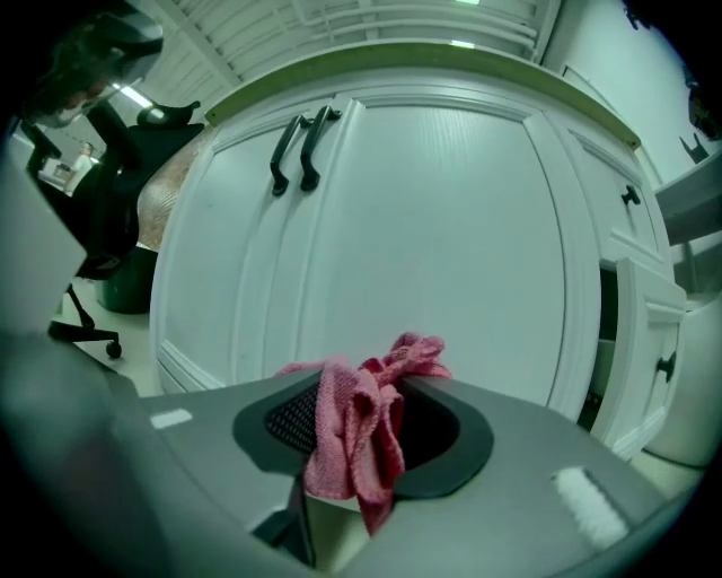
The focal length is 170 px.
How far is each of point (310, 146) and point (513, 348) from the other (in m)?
0.223

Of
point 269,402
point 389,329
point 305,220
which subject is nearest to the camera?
point 269,402

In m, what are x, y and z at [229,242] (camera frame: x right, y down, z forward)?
(-0.150, -0.049, 0.159)

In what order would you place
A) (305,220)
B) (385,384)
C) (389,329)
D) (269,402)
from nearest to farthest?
(269,402), (385,384), (389,329), (305,220)

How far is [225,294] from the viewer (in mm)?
150

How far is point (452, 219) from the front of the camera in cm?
11.3

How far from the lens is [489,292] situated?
0.101 metres

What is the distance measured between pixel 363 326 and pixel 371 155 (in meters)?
0.150

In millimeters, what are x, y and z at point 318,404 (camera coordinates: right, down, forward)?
(-23, 63, 77)

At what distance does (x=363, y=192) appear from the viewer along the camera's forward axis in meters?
0.130

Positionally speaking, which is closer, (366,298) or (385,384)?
(385,384)

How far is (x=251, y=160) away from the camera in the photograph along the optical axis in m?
0.178

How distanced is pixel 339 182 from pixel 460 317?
0.474ft

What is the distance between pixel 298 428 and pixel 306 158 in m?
0.185

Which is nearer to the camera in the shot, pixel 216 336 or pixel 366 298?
pixel 366 298

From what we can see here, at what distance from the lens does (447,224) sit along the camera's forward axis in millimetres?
114

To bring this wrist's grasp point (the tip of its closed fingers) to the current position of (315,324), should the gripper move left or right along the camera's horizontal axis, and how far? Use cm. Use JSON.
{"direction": "left", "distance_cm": 2.8}

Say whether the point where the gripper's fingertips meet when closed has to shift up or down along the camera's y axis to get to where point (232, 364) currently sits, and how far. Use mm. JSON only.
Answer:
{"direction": "down", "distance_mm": 24}

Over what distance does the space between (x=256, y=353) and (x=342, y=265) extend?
0.350 ft

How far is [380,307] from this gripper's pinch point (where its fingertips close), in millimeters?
43

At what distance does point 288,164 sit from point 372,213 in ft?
0.393

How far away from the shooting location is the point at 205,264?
6.50 inches

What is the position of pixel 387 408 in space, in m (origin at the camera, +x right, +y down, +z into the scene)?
(0.013, 0.064, 0.078)

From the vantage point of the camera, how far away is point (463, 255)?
0.356 ft

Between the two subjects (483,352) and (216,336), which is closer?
(483,352)

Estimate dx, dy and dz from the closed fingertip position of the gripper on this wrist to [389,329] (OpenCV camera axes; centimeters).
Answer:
(2.5, -2.4, 0.5)

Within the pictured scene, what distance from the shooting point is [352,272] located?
0.401 feet
